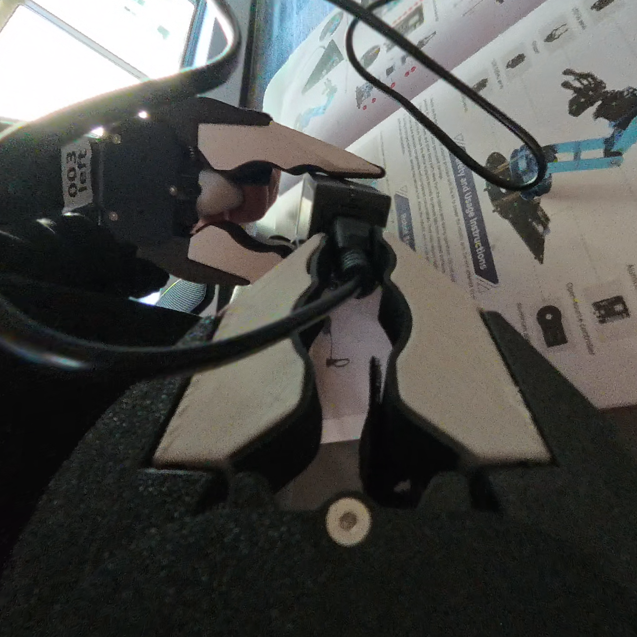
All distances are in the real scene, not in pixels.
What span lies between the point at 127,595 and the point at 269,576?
1.6cm

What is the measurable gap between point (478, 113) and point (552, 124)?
0.151ft

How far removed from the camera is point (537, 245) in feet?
0.52

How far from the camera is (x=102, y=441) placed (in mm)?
72

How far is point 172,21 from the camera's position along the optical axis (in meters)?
2.74

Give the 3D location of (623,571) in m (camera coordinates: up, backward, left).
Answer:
(-0.032, -0.051, -0.040)

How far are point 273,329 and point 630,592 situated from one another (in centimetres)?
6.6

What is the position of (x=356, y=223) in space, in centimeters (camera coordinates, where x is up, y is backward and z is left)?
(3.7, -13.9, -1.5)

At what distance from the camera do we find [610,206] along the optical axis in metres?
0.14

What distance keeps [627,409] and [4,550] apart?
346 millimetres

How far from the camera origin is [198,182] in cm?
22.8

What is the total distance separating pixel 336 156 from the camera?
0.631ft

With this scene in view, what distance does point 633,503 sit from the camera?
5.6cm

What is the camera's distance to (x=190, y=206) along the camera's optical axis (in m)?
0.23

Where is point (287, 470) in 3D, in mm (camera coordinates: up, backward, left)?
(-28, -79, 5)

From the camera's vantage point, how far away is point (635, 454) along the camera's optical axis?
12.1 cm
